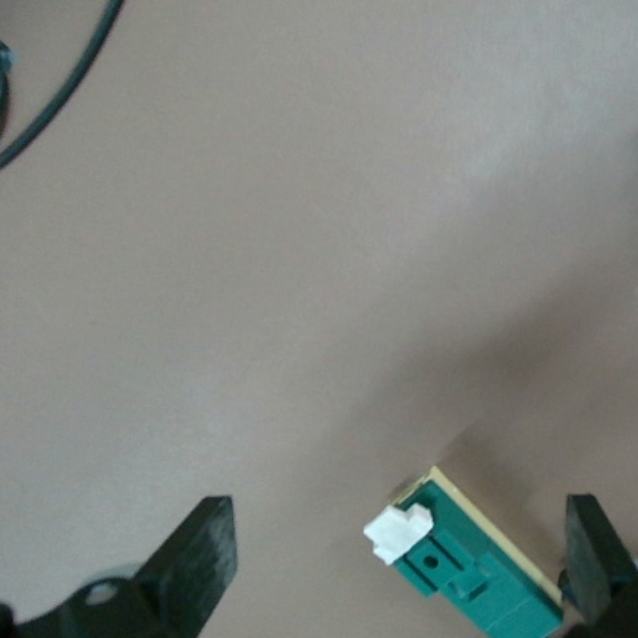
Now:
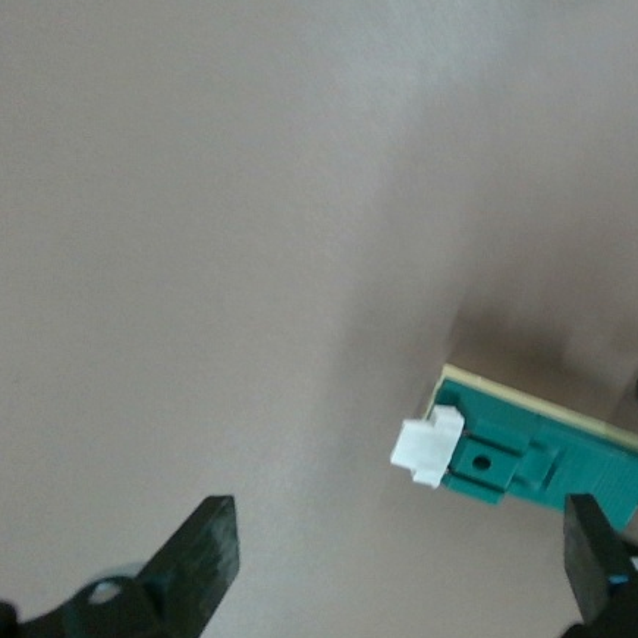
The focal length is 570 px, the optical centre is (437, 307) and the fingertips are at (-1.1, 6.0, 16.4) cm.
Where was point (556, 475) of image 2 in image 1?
[482, 595]
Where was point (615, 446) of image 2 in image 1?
[539, 592]
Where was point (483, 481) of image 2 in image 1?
[425, 576]
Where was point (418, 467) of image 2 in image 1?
[381, 544]
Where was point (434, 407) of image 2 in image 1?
[414, 502]
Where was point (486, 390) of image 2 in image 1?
[458, 503]
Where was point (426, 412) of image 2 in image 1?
[401, 500]
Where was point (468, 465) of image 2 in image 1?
[419, 559]
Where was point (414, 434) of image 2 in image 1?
[390, 520]
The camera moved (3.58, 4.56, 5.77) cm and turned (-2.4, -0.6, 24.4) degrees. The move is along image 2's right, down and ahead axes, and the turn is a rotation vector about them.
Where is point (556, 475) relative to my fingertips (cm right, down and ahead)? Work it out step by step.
Same point in image 1: (482, 595)
Lens distortion: small
With the camera's turn undone = (482, 595) rotated by (2.4, 0.6, -24.4) degrees = (595, 522)
Disparity in y = 522 - 475 = 47 px
Pixels from centre = 522 - 307 = 215 px
Depth = (focal length · move down - pixels from centre · move ahead) / disparity = (570 · 4.56 - 215 · 5.77) / 47 = (2599.2 - 1240.55) / 47 = 1358.65 / 47 = 28.9 cm
Right of the camera = (x - centre x) · depth / focal length = (556 - 437) · 28.9 / 570 = 6.0 cm
Down from the camera = (y - centre y) · depth / focal length = (475 - 307) · 28.9 / 570 = 8.5 cm
From the fingertips = (right, down, depth) - fingertips = (6.0, 8.5, 28.9) - (-1.1, 6.0, 16.4) = (7.1, 2.5, 12.5) cm
Between the fingers? no
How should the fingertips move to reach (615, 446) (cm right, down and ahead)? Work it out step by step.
Same point in image 1: (539, 592)
Lens distortion: small
With the camera's turn undone = (539, 592) rotated by (2.4, 0.6, -24.4) degrees = (645, 497)
Disparity in y = 497 - 446 = 51 px
Pixels from centre = 497 - 307 = 190 px
Depth = (focal length · move down - pixels from centre · move ahead) / disparity = (570 · 4.56 - 190 · 5.77) / 51 = (2599.2 - 1096.3) / 51 = 1502.9 / 51 = 29.5 cm
Right of the camera = (x - centre x) · depth / focal length = (615 - 437) · 29.5 / 570 = 9.2 cm
Down from the camera = (y - centre y) · depth / focal length = (446 - 307) · 29.5 / 570 = 7.2 cm
From the fingertips = (right, down, depth) - fingertips = (9.2, 7.2, 29.5) - (-1.1, 6.0, 16.4) = (10.3, 1.2, 13.1) cm
Between the fingers? no
